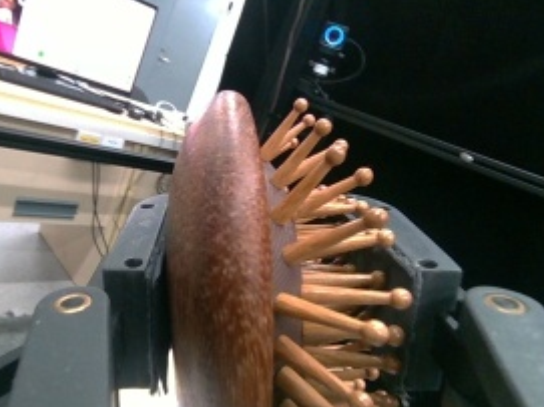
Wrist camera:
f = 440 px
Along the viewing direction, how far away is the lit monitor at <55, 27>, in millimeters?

Roughly 1436 mm.

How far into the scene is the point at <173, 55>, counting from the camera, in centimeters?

Roughly 476.2 cm.

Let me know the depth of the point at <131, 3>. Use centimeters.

Roughly 157.1 cm.

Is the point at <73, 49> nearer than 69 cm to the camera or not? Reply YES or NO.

NO.

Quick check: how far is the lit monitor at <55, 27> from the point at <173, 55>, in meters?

Roughly 3.501 m.

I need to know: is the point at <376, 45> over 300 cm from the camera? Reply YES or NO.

NO.

